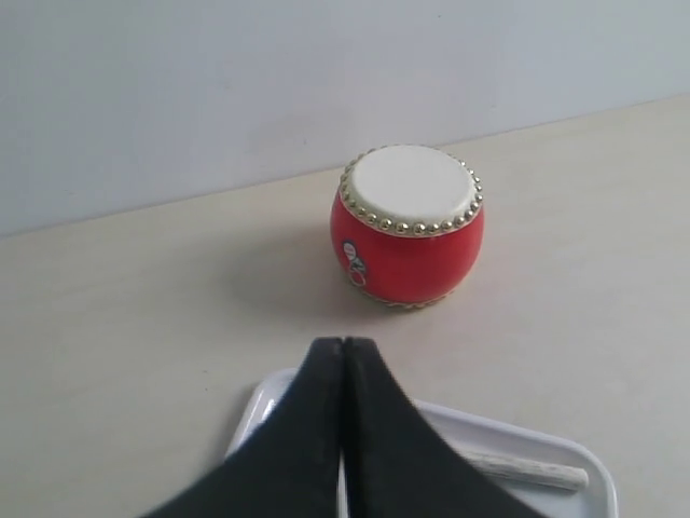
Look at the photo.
Input: For a person standing where the camera is and facing the same way, which hand, right or left, is nearer to the white tray at [478, 434]?
(A) right
(B) left
Output: A
Input: A puck slides from the white tray at [478, 434] horizontally toward the right border of the image. Will it go over the image's central vertical line?
(A) no
(B) yes
Output: A
